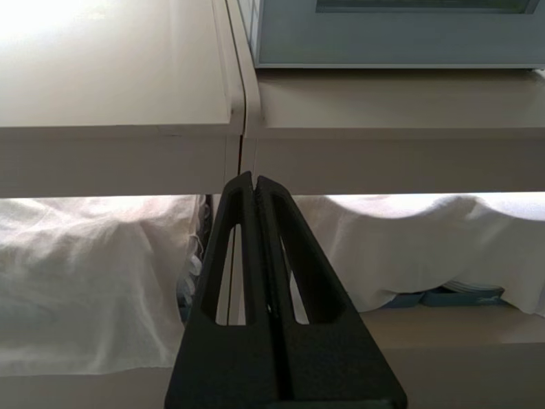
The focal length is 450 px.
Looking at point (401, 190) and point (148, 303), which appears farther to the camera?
point (148, 303)

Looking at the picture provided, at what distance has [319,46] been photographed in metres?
0.52

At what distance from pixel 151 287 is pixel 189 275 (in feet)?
0.23

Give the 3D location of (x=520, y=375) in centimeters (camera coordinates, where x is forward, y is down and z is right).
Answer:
(100.9, 36.2, 51.7)

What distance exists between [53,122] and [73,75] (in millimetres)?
99

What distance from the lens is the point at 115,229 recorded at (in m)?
0.70

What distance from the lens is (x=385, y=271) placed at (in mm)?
825

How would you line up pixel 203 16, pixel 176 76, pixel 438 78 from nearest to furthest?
pixel 176 76, pixel 438 78, pixel 203 16

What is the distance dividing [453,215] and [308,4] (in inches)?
18.40

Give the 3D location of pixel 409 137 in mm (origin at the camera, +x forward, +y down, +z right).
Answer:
(497, -71, 142)

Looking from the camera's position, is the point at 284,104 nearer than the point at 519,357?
Yes

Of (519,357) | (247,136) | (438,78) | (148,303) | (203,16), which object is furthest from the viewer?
(519,357)

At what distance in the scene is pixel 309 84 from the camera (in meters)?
0.53

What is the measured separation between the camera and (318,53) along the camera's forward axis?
52.6 centimetres

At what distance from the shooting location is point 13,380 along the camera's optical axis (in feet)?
2.47

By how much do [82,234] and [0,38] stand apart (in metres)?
0.32

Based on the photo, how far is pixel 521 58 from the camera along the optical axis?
577 millimetres

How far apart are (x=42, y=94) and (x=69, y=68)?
64 millimetres

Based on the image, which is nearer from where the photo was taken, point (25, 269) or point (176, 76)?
point (176, 76)

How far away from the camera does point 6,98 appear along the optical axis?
44.9cm

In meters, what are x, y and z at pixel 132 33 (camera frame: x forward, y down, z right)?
(0.598, -0.236, -0.194)

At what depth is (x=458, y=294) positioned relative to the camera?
0.92 m

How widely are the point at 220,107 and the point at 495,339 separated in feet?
2.40
